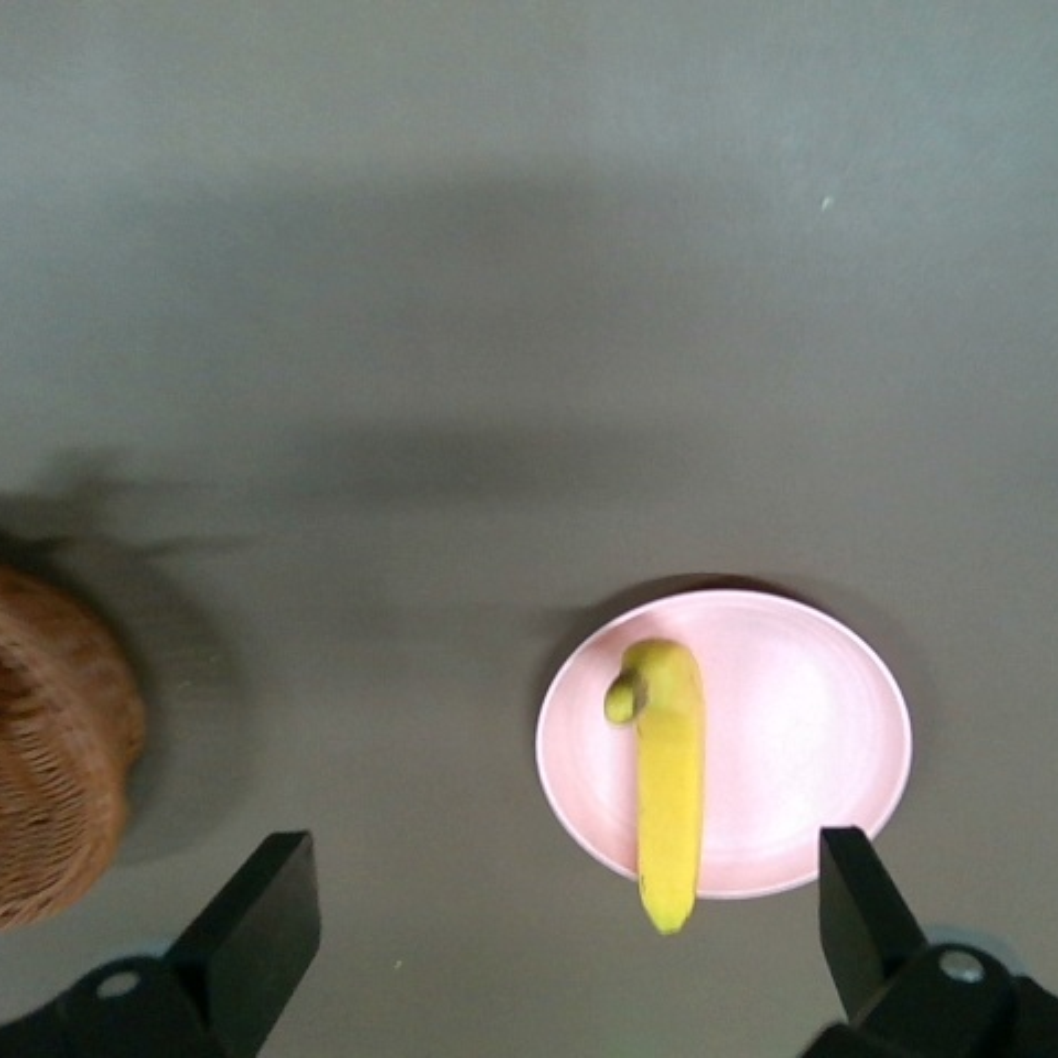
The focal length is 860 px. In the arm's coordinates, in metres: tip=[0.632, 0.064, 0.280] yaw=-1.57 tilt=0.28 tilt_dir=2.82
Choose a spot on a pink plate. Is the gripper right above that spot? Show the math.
Pink plate: at (807, 717)
Where the gripper would land: (644, 449)
Gap right in the picture ≈ 0.088 m
Gap up in the picture ≈ -0.148 m
Picture right, in the arm's axes = (cos(yaw), sin(yaw)) = (cos(-1.57), sin(-1.57)) = (0.001, -1.000)
Picture up, in the arm's axes = (-sin(yaw), cos(yaw)) = (1.000, 0.001)
Move = gap right × picture right + gap up × picture up = 0.088 × (0.001, -1.000) + (-0.148) × (1.000, 0.001) = (-0.148, -0.088) m
Target = tip + move = (0.632, 0.064) + (-0.148, -0.088) = (0.484, -0.024) m
Distance to move = √((-0.148)² + (-0.088)²) = 0.172 m
Lined up (within 0.02 m)? 0.172 ≥ 0.02, so no
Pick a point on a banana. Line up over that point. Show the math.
Banana: at (655, 693)
Where the gripper would land: (644, 449)
Gap right in the picture ≈ 0.008 m
Gap up in the picture ≈ -0.102 m
Picture right, in the arm's axes = (cos(yaw), sin(yaw)) = (cos(-1.57), sin(-1.57)) = (0.001, -1.000)
Picture up, in the arm's axes = (-sin(yaw), cos(yaw)) = (1.000, 0.001)
Move = gap right × picture right + gap up × picture up = 0.008 × (0.001, -1.000) + (-0.102) × (1.000, 0.001) = (-0.102, -0.008) m
Target = tip + move = (0.632, 0.064) + (-0.102, -0.008) = (0.530, 0.056) m
Distance to move = √((-0.102)² + (-0.008)²) = 0.102 m
Lined up before moving (within 0.02 m)? 0.102 ≥ 0.02, so no
